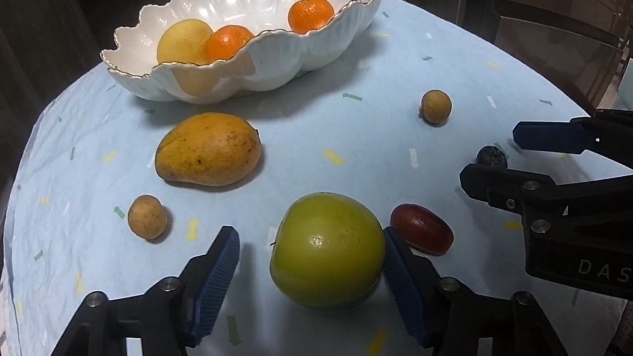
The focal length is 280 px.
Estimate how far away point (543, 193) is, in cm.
7.4
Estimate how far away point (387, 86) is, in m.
0.207
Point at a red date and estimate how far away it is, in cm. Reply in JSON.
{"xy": [422, 229], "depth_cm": 11.7}
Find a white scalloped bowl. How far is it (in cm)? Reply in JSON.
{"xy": [312, 54], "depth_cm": 17.6}
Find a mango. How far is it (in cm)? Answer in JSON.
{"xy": [207, 150], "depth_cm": 14.5}
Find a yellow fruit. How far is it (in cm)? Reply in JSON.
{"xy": [183, 43], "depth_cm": 20.4}
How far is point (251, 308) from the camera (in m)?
0.115
